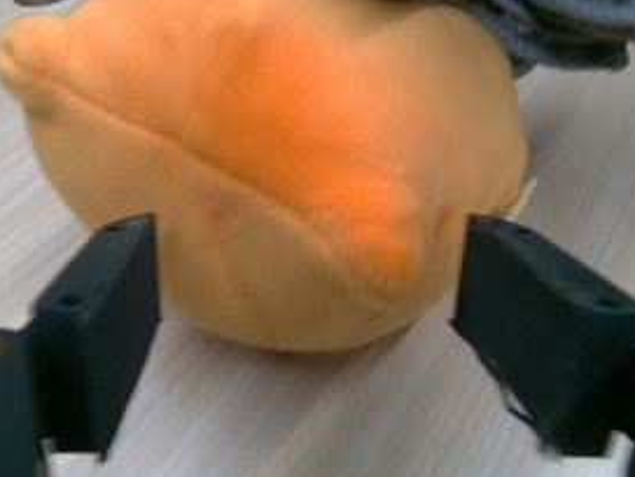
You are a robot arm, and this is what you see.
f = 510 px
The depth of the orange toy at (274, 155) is 10 centimeters.
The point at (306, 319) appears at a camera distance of 11 centimeters.
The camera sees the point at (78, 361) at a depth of 6 centimeters.
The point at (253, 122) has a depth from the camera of 10 centimeters.
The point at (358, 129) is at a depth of 10 centimeters.
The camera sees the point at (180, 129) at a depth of 10 centimeters.
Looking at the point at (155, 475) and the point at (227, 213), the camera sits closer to the point at (227, 213).
